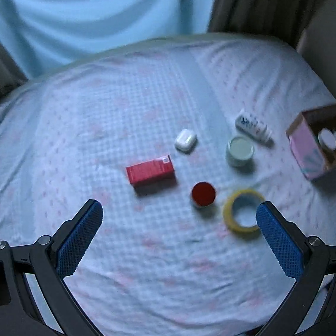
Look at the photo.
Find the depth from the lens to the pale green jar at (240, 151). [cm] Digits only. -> 40.7
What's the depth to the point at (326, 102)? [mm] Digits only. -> 490
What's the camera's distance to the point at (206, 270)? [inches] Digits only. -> 13.5
